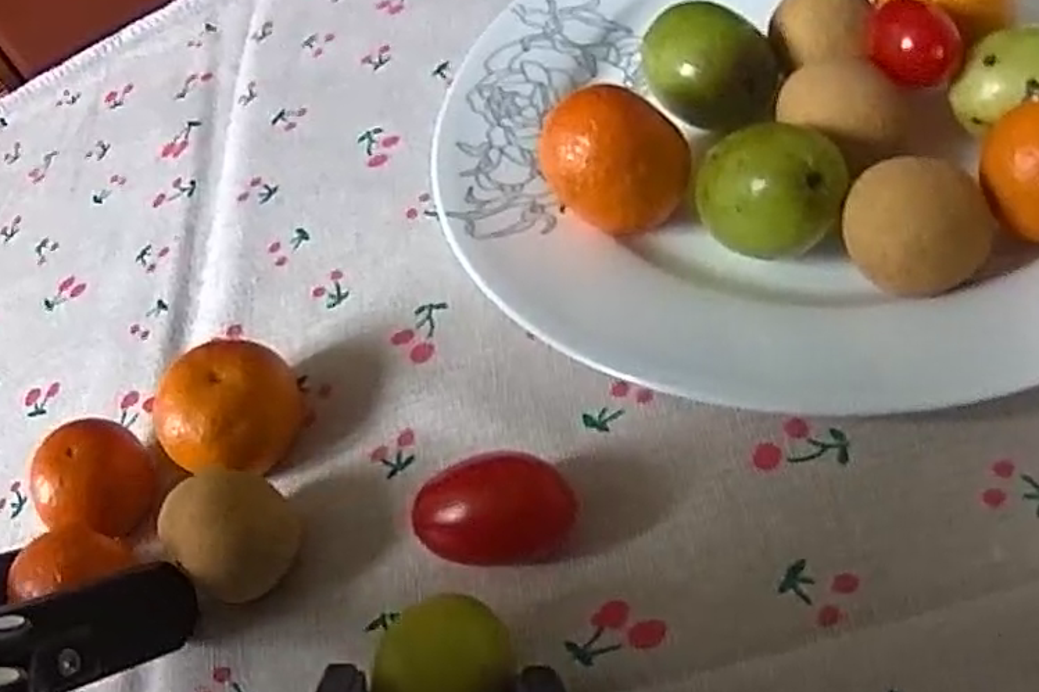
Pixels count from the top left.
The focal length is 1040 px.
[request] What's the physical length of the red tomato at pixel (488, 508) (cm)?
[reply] 3.0 centimeters
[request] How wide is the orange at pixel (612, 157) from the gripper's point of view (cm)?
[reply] 3.2 centimeters
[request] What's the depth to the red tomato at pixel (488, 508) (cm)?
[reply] 18.2 centimeters
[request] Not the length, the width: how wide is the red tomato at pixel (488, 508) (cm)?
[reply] 2.0 centimeters
